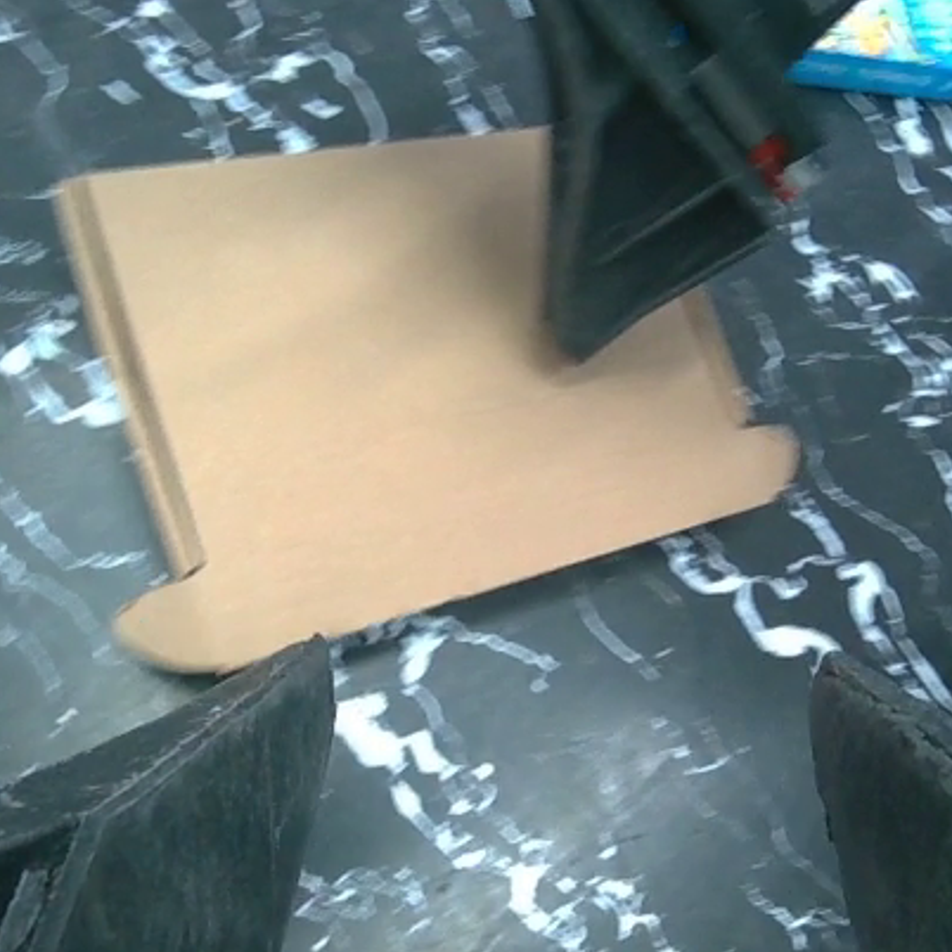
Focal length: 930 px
**Tell me if the blue colourfully printed box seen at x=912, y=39 is further right than the fingers. Reply YES or NO.**
YES.

**Is the brown cardboard blank leftward or rightward of the gripper?**
Left.

**Checking: how far is the brown cardboard blank from my camera right now?**
298 millimetres.

